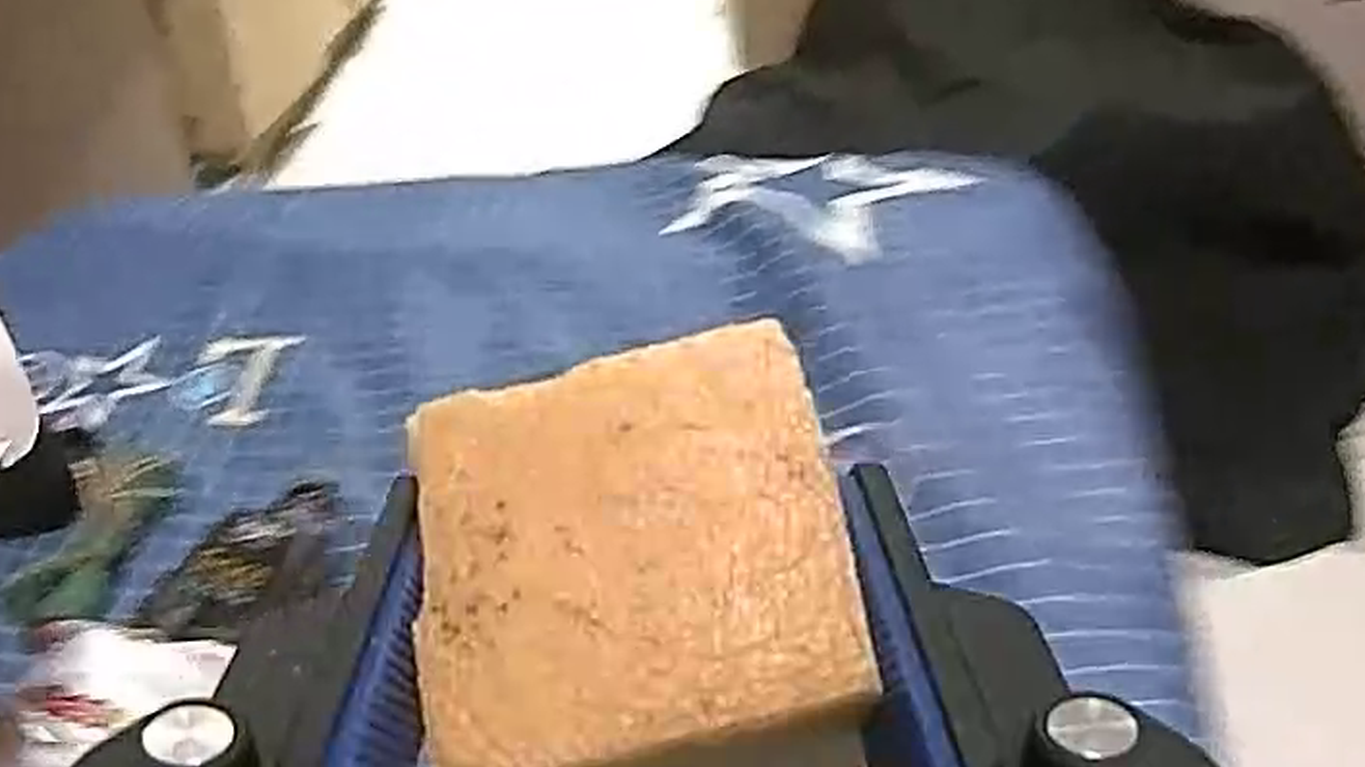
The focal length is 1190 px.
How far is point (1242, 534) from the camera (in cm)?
97.8
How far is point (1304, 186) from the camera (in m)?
1.171
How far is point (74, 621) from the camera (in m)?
0.353
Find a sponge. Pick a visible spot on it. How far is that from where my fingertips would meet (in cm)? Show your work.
Where the fingertips would meet: at (656, 553), depth: about 12.9 cm
Sponge: at (638, 626), depth: about 8.9 cm
Ahead = object depth - fingertip depth = 8.9 - 12.9 = -4.0 cm
Right of the fingertips: about -0.2 cm
Down from the fingertips: about -0.5 cm
Straight-line distance = sqrt(ahead^2 + right^2 + down^2) = sqrt((-4.0)^2 + (-0.2)^2 + (-0.5)^2) = 4.0 cm
